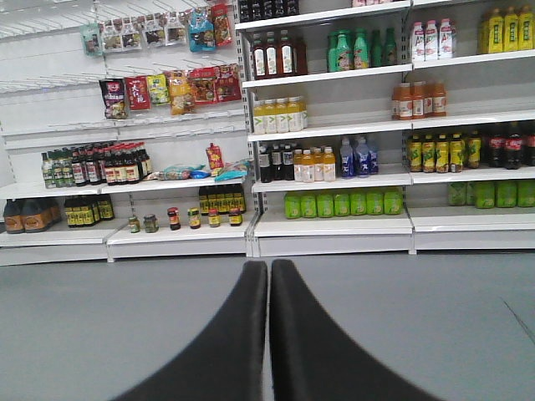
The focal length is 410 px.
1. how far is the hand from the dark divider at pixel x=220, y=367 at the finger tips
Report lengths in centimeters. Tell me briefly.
From the end effector fingertips to the dark divider at pixel x=220, y=367 it is 5.4 cm.
